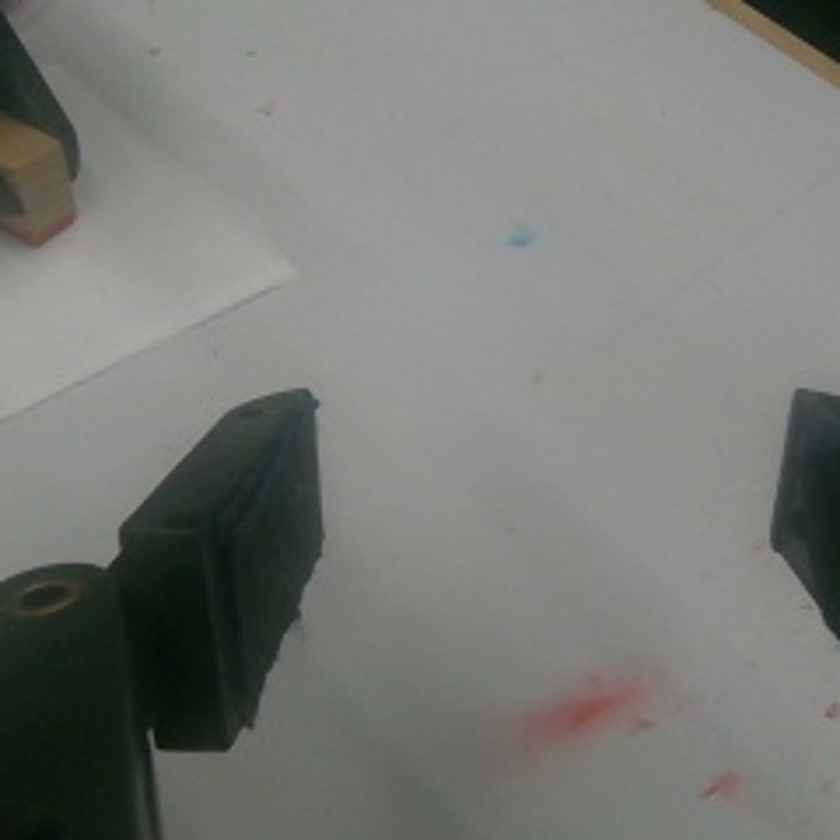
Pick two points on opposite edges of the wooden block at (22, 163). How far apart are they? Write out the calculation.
Physical size: about 2.9 cm
Opposite edges: (9, 118), (45, 242)
Size in the image = sqrt((45 - 9)^2 + (242 - 118)^2) = 129 px
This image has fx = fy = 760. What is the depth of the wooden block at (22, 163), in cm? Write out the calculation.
Depth = focal length * physical size / size in the image = 760 * 2.9 / 129 = 17.1 cm
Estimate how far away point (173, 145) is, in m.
0.226
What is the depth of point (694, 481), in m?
0.202
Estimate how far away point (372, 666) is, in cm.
14.7
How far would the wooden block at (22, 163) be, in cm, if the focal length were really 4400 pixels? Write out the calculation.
Depth = focal length * physical size / size in the image = 4400 * 2.9 / 129 = 98.9 cm
